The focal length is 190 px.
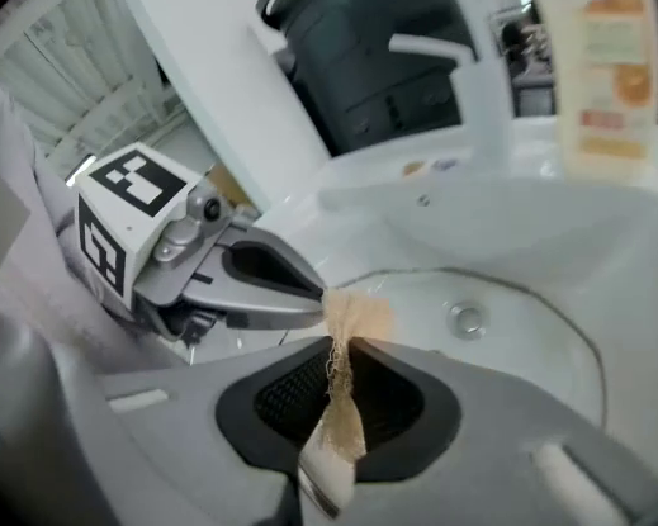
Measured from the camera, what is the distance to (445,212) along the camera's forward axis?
23.1 cm

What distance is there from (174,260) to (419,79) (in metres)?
0.52

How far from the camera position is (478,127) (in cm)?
13.7

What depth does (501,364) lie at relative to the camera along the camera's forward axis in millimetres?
164

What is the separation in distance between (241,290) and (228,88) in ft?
1.75

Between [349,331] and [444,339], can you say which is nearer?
[349,331]

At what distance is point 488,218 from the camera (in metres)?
0.18

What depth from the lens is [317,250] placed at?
32.9 centimetres

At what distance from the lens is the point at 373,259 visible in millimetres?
333

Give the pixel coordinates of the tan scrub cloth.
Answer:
(356, 317)

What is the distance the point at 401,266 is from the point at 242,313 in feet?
0.93

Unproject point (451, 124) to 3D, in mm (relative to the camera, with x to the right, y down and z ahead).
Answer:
(278, -312, 317)

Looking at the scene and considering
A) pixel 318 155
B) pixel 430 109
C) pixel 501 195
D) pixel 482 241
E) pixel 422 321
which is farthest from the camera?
pixel 318 155

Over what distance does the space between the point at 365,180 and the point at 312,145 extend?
11.42 inches

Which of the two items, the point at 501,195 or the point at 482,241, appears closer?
the point at 501,195

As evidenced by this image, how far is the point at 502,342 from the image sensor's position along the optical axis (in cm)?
17.8

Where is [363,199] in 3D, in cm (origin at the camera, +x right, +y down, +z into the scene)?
(6.5, -12.1, 34.6)

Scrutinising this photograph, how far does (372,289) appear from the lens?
1.059 feet
